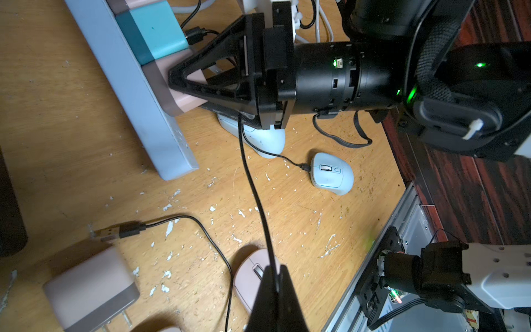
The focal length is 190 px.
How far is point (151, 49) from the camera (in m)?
0.154
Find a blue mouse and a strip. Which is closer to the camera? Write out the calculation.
Blue mouse: pixel (331, 173), depth ≈ 30.9 cm
Strip: pixel (137, 94), depth ≈ 15.3 cm
Comparison: 15.3 < 30.9
Answer: strip
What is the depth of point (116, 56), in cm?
14.8
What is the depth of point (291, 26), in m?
0.131
